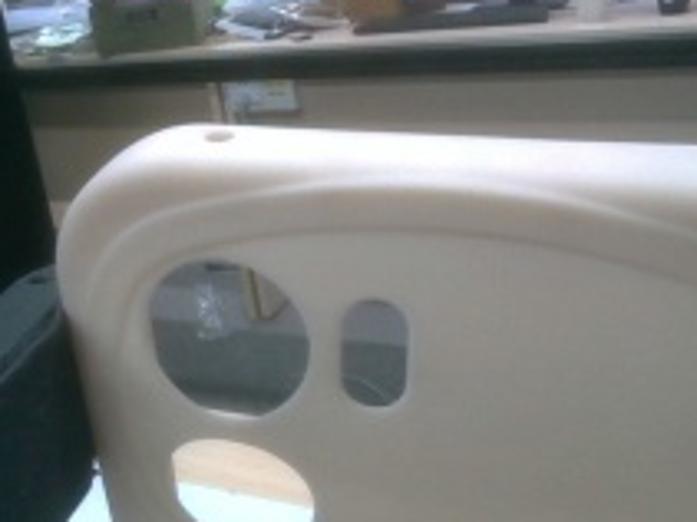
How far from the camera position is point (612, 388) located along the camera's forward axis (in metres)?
0.071

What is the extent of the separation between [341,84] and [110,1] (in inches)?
23.48

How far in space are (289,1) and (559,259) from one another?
1942mm

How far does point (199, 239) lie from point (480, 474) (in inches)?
1.52

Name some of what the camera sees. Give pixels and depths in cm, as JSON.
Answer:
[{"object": "cream phone case", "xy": [470, 391], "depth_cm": 7.4}]

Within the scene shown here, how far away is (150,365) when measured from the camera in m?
0.080

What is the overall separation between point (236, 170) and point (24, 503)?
0.040 meters

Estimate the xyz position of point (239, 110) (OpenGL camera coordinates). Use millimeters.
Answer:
(-263, 363, -1722)

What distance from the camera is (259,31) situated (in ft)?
5.715

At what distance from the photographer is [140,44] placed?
1725mm

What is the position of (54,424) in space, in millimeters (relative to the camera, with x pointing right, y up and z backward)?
(-32, -18, -78)

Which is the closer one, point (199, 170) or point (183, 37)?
point (199, 170)

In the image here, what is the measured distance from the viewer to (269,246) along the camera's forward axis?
0.235 feet

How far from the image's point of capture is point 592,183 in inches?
2.60

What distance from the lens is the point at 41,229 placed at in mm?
1449

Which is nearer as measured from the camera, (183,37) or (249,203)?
(249,203)

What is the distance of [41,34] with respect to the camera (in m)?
1.958

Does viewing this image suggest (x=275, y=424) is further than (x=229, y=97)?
No
